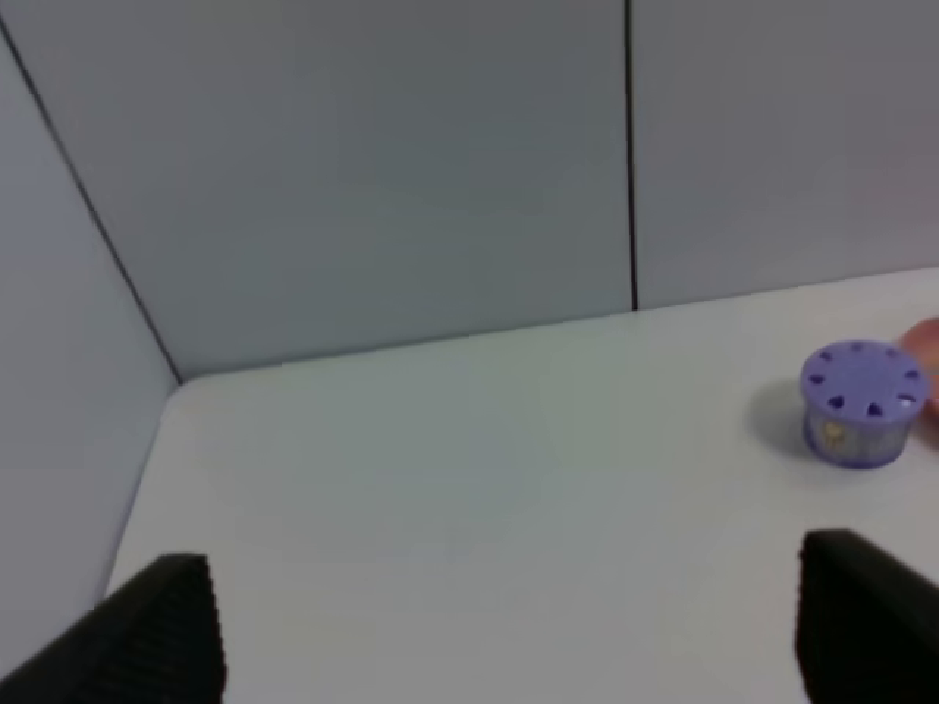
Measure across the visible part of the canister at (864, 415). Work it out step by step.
Actual size ≈ 8.1 cm
Edge pixels: (864, 341), (864, 468)
Size in pixels = 468 − 341 = 127 px
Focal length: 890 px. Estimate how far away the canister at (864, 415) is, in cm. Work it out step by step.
Distance from the camera = focal length × actual size / size in pixels = 890 × 8.1 / 127 = 56.8 cm
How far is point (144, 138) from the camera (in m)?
0.574
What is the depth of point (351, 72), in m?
0.553
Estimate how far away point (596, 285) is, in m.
0.677
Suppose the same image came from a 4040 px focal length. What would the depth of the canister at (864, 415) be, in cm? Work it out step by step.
Distance from the camera = focal length × actual size / size in pixels = 4040 × 8.1 / 127 = 257.7 cm
